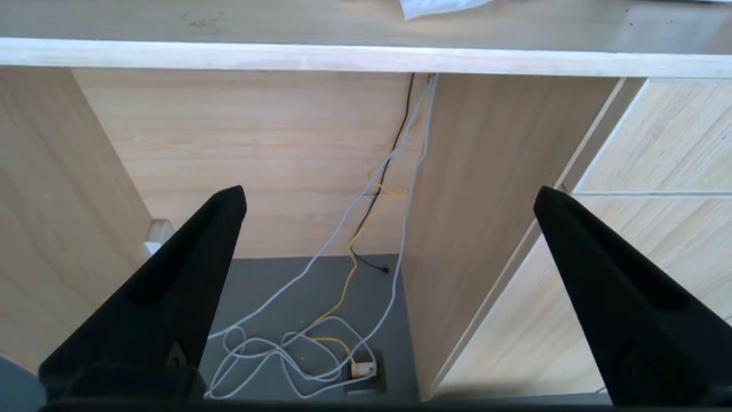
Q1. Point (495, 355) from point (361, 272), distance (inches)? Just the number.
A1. 23.0

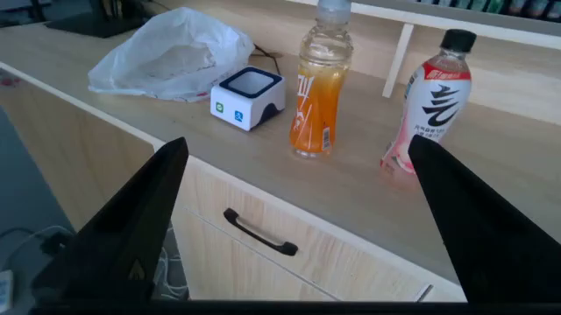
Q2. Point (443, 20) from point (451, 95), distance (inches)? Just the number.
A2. 12.4

